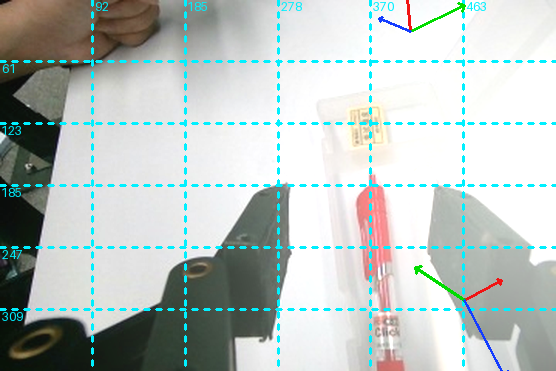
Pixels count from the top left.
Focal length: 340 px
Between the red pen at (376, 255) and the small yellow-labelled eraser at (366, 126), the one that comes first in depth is the red pen.
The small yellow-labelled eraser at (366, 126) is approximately 2.1 cm in width.
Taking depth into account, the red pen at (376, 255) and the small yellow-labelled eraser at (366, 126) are 7.9 cm apart.
